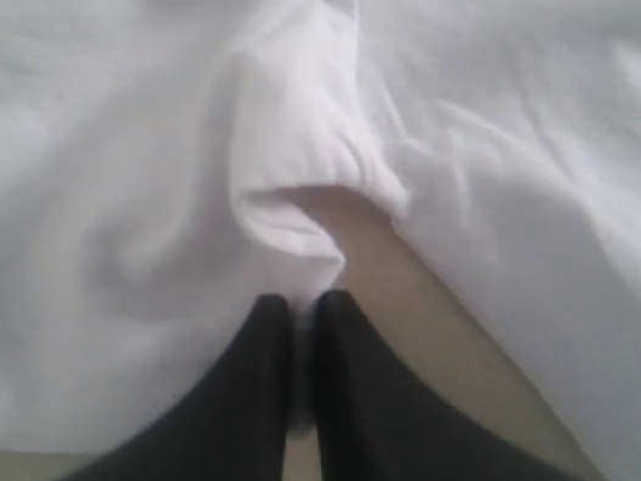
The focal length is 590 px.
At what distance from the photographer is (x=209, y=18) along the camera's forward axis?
0.451ft

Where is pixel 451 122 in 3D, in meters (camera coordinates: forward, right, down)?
(0.132, 0.029, -0.026)

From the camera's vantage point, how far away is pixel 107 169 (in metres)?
0.131

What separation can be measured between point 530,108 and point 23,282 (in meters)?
0.117

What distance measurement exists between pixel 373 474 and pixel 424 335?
0.201 feet

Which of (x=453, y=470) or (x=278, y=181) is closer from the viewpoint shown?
(x=453, y=470)

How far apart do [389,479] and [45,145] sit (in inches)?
4.21

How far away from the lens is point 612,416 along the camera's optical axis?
4.90 inches

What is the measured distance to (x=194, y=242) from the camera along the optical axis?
0.126 meters

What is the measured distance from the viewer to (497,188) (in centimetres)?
12.6

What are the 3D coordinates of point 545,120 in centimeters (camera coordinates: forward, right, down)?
(13.3, 4.9, -2.6)

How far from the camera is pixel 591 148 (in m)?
0.132

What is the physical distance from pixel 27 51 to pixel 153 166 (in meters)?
0.042

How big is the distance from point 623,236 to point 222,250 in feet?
0.271

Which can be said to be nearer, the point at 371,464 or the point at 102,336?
the point at 371,464

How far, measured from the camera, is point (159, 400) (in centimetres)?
12.2

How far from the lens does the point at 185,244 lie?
12.6cm

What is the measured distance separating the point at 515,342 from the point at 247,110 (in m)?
0.075

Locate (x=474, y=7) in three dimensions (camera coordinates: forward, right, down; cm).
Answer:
(13.7, 3.5, -5.3)

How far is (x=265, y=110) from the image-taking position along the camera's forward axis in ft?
0.417
